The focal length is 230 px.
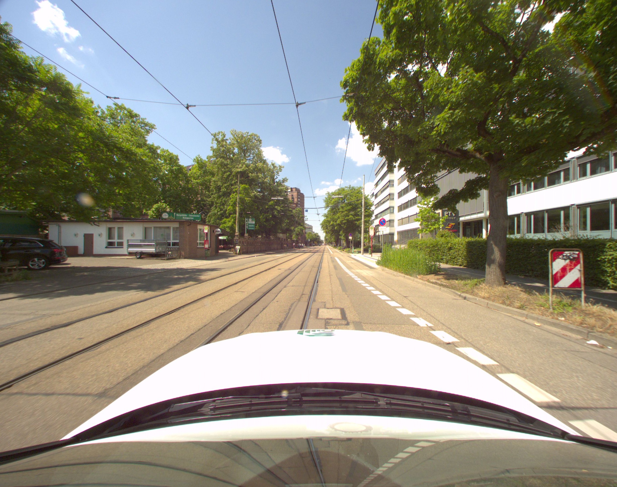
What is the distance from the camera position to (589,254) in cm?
749

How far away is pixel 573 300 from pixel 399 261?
7.46 meters

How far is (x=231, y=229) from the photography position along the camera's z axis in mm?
34841

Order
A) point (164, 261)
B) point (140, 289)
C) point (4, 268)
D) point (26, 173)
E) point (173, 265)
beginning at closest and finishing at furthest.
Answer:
point (140, 289), point (4, 268), point (26, 173), point (173, 265), point (164, 261)

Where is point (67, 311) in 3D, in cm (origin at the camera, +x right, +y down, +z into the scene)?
(-559, 156, 527)

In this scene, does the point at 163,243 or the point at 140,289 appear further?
the point at 163,243

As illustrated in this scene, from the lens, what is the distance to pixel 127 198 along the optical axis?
84.9ft

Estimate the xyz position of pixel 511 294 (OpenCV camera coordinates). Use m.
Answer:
(5.33, 1.39, 6.18)

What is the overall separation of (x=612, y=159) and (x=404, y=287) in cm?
1621

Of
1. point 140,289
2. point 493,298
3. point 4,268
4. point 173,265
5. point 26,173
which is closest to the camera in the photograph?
point 493,298

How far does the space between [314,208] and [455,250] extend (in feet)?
64.1

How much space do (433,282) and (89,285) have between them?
13.0 metres

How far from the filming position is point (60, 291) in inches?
303

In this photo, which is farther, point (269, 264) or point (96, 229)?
point (96, 229)

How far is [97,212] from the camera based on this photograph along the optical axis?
13.0m

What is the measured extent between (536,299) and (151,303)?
9.52m

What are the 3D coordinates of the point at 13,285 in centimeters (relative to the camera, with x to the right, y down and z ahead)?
(-1033, 149, 796)

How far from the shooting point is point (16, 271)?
1009 centimetres

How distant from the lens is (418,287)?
8793mm

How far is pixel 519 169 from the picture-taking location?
18.2 feet

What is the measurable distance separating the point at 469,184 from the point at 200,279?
1241 centimetres

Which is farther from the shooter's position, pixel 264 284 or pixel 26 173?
pixel 26 173

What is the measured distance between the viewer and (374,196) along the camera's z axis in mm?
79475
